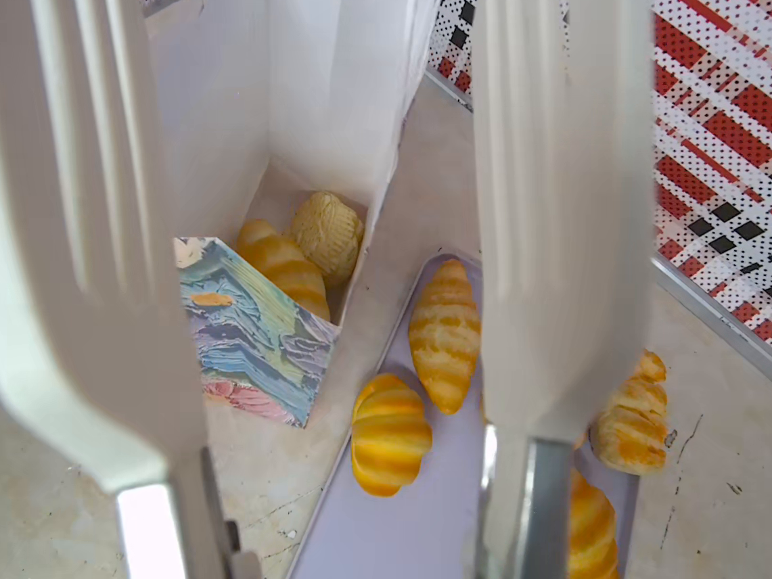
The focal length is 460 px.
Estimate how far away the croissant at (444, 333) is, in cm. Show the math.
True span ≈ 13.6 cm
Edges: (444, 262), (444, 413)
Apparent span = 413 - 262 = 151 px
Distance = focal length * true span / apparent span = 460 * 13.6 / 151 = 41.4 cm
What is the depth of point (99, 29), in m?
0.06
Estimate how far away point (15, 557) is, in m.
0.34
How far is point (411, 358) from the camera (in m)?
0.44
